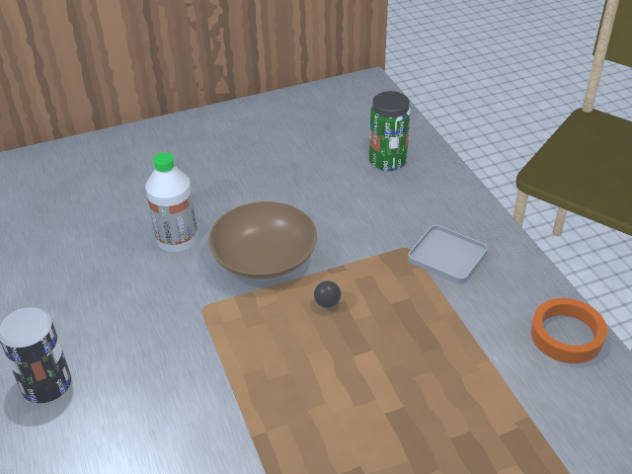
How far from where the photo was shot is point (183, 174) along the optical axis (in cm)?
124.6

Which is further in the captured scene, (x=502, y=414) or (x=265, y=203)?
(x=265, y=203)

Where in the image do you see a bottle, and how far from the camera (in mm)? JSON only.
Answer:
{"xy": [171, 205], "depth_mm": 1236}

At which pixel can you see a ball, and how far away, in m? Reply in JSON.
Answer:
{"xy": [327, 294], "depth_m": 1.177}

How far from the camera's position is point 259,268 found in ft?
4.141

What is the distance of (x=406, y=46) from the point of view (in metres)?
3.452

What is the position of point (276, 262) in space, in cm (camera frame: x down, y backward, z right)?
(3.9, -127.1, -6.0)

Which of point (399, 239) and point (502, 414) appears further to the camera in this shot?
point (399, 239)

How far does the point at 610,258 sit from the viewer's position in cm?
250.2

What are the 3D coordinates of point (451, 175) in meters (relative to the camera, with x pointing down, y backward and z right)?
(-0.107, -1.430, 0.235)

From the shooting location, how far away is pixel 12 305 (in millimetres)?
1219

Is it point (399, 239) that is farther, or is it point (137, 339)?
point (399, 239)

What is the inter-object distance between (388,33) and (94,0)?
2307 millimetres

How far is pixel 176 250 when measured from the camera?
1.297 meters

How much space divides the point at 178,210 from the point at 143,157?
0.276m

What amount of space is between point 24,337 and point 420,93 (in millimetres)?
2403

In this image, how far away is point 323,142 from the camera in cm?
150.6

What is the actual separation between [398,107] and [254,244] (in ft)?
1.079

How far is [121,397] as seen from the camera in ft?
3.586
